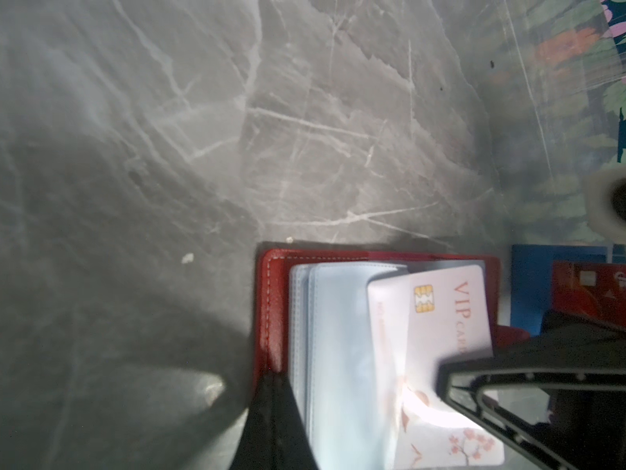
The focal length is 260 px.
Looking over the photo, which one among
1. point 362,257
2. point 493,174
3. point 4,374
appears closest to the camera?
point 4,374

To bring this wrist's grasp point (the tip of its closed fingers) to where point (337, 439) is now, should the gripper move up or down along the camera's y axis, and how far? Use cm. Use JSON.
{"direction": "down", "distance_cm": 2.1}

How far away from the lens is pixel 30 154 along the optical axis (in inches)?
2.07

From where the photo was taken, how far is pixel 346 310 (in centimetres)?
10.4

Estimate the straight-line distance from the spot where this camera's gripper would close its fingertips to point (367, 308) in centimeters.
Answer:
4.6

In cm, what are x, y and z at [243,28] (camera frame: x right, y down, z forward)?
(-2.4, -6.5, 8.7)

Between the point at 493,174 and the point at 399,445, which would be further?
the point at 493,174

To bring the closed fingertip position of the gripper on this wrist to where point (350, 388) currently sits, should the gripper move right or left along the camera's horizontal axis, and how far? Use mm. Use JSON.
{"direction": "right", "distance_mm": 28}

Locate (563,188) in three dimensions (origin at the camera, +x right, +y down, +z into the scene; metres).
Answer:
(0.273, -0.048, 0.332)

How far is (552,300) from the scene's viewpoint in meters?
0.239

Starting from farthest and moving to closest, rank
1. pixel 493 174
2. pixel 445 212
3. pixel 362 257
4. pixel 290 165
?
pixel 493 174 → pixel 445 212 → pixel 362 257 → pixel 290 165

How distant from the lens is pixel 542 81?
28.3cm

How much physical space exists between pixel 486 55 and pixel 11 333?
0.281 metres

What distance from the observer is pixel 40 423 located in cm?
5.4

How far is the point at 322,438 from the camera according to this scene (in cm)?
9.8

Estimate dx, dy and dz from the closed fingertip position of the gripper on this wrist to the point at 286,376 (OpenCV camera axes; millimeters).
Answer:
(5, -6, -4)

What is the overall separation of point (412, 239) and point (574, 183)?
0.338 m

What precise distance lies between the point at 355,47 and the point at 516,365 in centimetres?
14.8

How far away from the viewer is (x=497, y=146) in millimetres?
218

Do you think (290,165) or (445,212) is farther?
(445,212)

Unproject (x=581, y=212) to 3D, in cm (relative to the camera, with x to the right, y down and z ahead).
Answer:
(33.3, -2.7, 38.0)

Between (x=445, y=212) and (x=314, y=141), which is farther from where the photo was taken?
(x=445, y=212)

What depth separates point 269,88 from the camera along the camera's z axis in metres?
0.093

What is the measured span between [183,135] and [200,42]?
2.8 cm

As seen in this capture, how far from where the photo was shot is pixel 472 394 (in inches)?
5.27

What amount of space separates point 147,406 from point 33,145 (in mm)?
70

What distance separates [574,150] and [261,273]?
0.433 m
